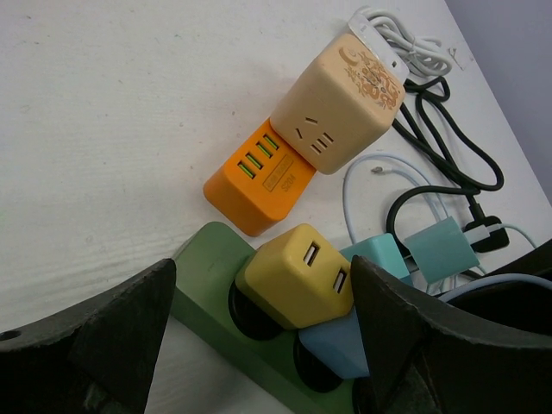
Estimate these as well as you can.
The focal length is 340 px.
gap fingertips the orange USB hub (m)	0.064
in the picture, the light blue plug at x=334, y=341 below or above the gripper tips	below
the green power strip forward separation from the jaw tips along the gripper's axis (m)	0.013
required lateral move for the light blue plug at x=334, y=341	right
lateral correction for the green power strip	left
